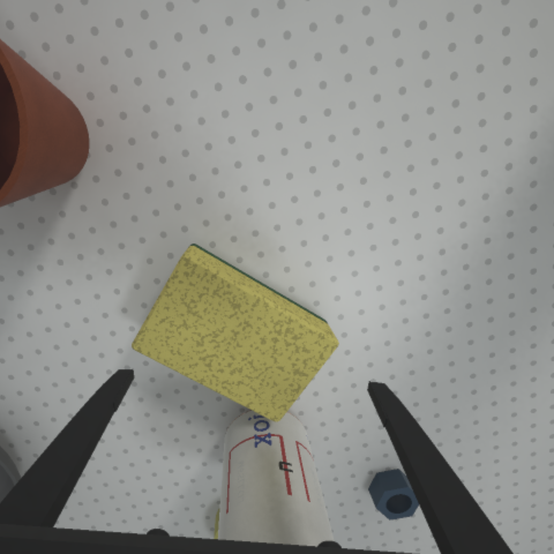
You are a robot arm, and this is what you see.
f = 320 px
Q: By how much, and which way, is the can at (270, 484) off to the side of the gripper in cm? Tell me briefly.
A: The off-center distance of the can at (270, 484) from the gripper centerline is 1.3 cm right.
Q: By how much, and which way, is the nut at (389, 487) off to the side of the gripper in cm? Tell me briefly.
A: The off-center distance of the nut at (389, 487) from the gripper centerline is 11.1 cm right.
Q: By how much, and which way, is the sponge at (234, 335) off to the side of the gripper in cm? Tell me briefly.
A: The off-center distance of the sponge at (234, 335) from the gripper centerline is 1.0 cm left.
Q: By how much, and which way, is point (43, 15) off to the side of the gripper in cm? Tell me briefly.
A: The off-center distance of point (43, 15) from the gripper centerline is 11.7 cm left.
